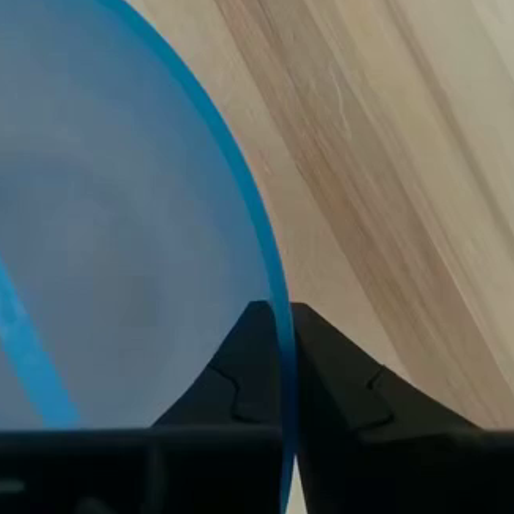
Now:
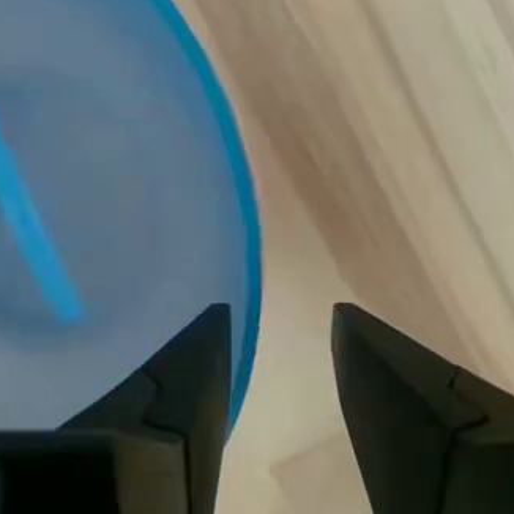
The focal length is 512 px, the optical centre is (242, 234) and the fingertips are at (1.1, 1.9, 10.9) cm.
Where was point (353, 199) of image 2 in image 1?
[411, 275]
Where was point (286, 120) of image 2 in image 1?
[340, 193]
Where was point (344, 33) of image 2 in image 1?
[402, 100]
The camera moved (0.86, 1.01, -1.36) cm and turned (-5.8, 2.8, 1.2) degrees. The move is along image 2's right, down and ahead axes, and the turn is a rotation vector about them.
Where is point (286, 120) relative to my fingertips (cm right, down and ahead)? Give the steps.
Match in image 1: (340, 193)
Lens distortion: small
Corrected for the turn = (340, 193) rotated by (5.8, -2.8, -1.2) degrees = (314, 139)
Parallax in x = 314 - 286 = 28 px
Pixels from centre = 314 - 242 = 72 px
Depth = (focal length · move right - pixels from centre · move ahead) / parallax = (512 · 0.86 - 72 · (-1.36)) / 28 = (440.32 - (-97.92)) / 28 = 538.24 / 28 = 19.2 cm
Right of the camera = (x - centre x) · depth / focal length = (286 - 242) · 19.2 / 512 = 1.6 cm
Down from the camera = (y - centre y) · depth / focal length = (120 - 234) · 19.2 / 512 = -4.3 cm
Offset = (right, down, depth) - fingertips = (1.6, -4.3, 19.2) - (1.1, 1.9, 10.9) = (0.5, -6.2, 8.3) cm
Would closing now pinch that exact spot? no
